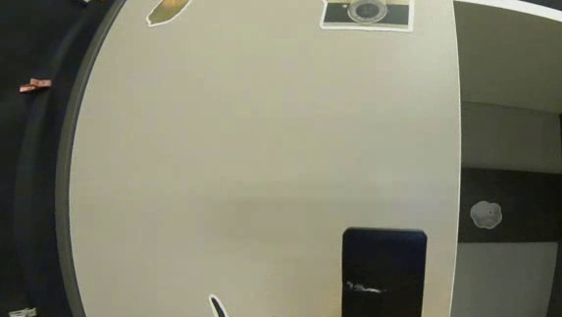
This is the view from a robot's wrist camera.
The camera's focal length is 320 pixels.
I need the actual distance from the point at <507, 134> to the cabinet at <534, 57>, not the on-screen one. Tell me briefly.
Around 20.7 centimetres.
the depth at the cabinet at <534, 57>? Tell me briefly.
The camera is 21.8 centimetres from the cabinet at <534, 57>.
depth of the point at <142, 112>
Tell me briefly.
18.7 centimetres, roughly.
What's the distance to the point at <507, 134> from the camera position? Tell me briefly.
The point at <507, 134> sits about 38.2 centimetres away.
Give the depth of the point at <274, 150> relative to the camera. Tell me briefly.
15.4 centimetres from the camera.
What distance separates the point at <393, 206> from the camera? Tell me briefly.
Its depth is about 13.1 centimetres.
